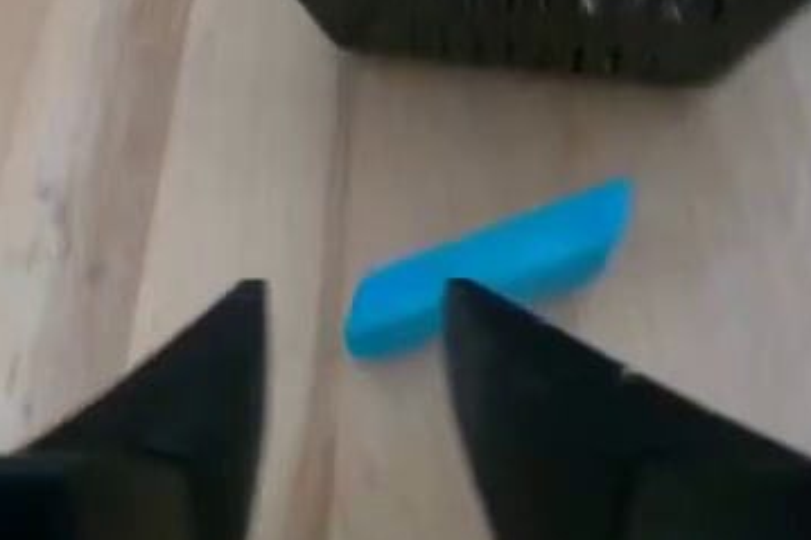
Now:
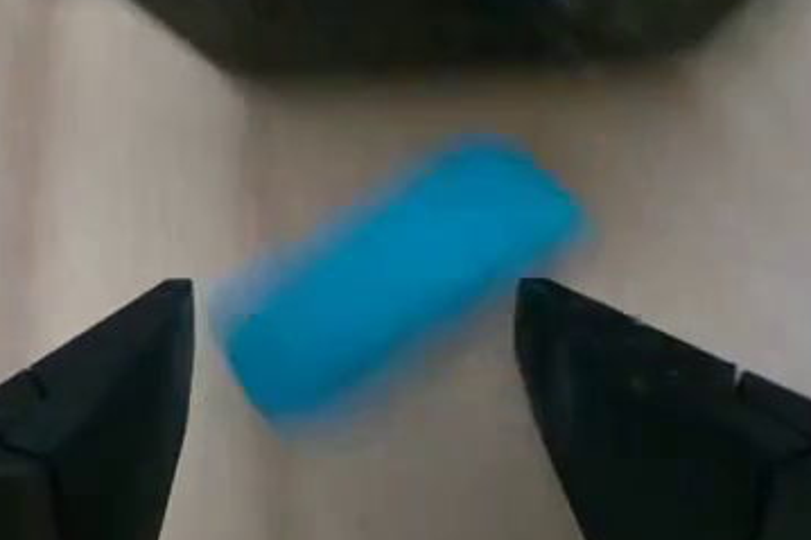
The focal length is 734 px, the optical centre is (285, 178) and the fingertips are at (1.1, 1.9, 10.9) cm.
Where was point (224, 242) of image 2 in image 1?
[316, 186]
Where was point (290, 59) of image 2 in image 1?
[389, 44]
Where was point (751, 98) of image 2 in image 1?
[744, 129]
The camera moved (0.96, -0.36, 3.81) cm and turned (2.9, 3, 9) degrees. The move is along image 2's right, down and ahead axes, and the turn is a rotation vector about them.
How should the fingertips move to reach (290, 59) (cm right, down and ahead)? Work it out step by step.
Match in image 1: (389, 44)
Lens distortion: small
Without the rotation = (389, 44) rotated by (-2.9, -3, -9) degrees = (331, 71)
Parallax in x = 331 - 290 = 41 px
Pixels from centre = 331 - 285 = 46 px
Depth = (focal length * move right - pixels from centre * move ahead) / parallax = (734 * 0.96 - 46 * 3.81) / 41 = (704.64 - 175.26) / 41 = 529.38 / 41 = 12.9 cm
Right of the camera = (x - centre x) * depth / focal length = (290 - 285) * 12.9 / 734 = 0.1 cm
Down from the camera = (y - centre y) * depth / focal length = (59 - 178) * 12.9 / 734 = -2.1 cm
Offset = (right, down, depth) - fingertips = (0.1, -2.1, 12.9) - (1.1, 1.9, 10.9) = (-1.0, -4.0, 2.0) cm
Would the fingertips close on that exact spot? no
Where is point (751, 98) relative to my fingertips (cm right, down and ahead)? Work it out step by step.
Match in image 1: (744, 129)
Lens distortion: small
Without the rotation = (744, 129) rotated by (-2.9, -3, -9) degrees = (681, 101)
Parallax in x = 681 - 751 = -70 px
Pixels from centre = 681 - 285 = 396 px
Depth = (focal length * move right - pixels from centre * move ahead) / parallax = (734 * 0.96 - 396 * 3.81) / (-70) = (704.64 - 1508.76) / (-70) = -804.12 / (-70) = 11.5 cm
Right of the camera = (x - centre x) * depth / focal length = (751 - 285) * 11.5 / 734 = 7.3 cm
Down from the camera = (y - centre y) * depth / focal length = (98 - 178) * 11.5 / 734 = -1.3 cm
Offset = (right, down, depth) - fingertips = (7.3, -1.3, 11.5) - (1.1, 1.9, 10.9) = (6.2, -3.2, 0.6) cm
Would the fingertips close on that exact spot? no
